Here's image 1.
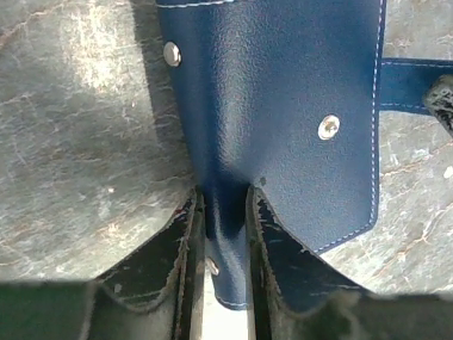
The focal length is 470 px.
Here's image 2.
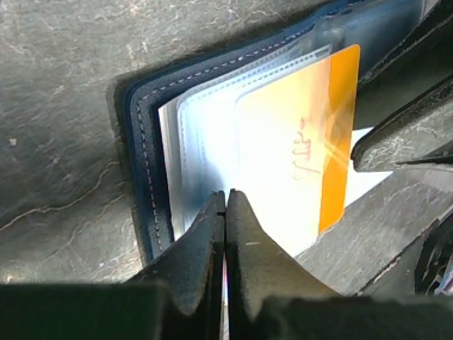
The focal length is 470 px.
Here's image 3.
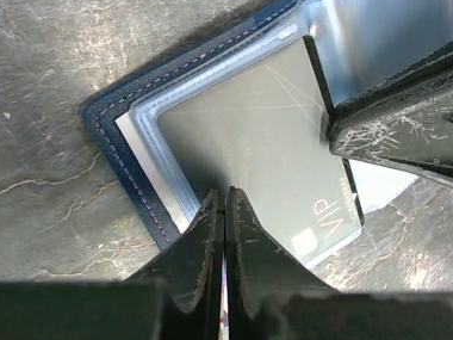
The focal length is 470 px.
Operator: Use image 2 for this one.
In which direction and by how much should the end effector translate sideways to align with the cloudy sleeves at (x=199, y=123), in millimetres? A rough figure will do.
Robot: left by 7 millimetres
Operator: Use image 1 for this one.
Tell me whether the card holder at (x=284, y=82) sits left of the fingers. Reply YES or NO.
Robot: NO
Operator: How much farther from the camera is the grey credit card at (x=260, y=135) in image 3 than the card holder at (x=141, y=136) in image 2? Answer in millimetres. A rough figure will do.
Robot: 29 millimetres
